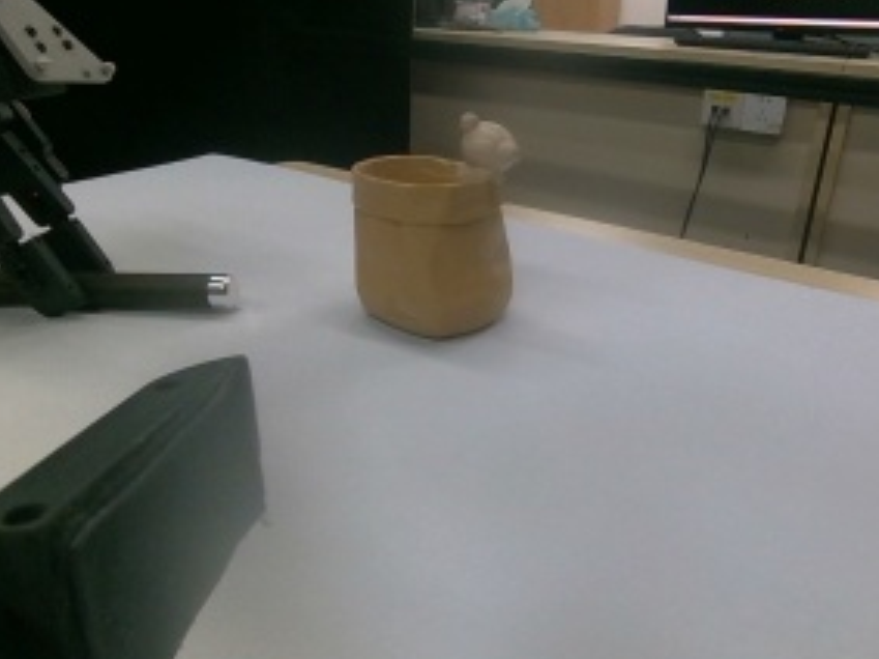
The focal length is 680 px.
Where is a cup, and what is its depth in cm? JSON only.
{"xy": [433, 278], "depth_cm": 32.8}
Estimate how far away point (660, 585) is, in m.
0.204
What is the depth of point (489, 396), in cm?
29.8
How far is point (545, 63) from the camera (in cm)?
156.6
